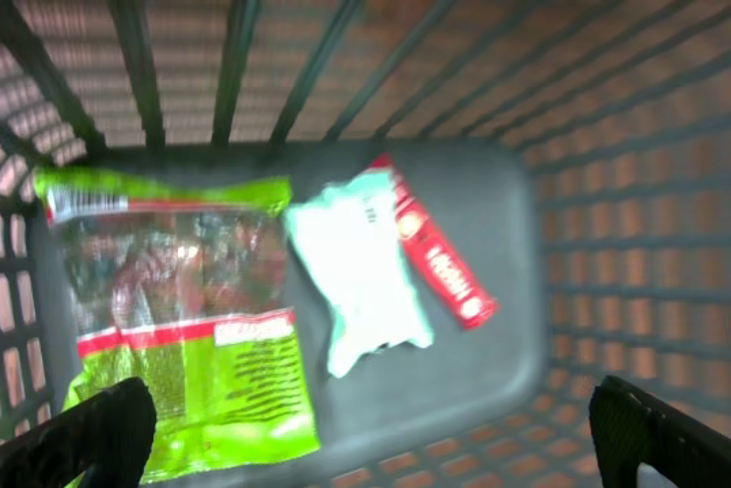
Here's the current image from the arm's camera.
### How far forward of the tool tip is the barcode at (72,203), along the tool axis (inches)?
5.7 in

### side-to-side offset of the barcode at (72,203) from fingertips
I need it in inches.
6.2 in left

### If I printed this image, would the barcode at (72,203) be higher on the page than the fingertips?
Yes

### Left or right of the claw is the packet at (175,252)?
Left

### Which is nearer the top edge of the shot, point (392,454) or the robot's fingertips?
The robot's fingertips

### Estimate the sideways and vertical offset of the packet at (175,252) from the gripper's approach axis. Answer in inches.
4.2 in left and 1.4 in down

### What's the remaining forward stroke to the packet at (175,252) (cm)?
14.1 cm

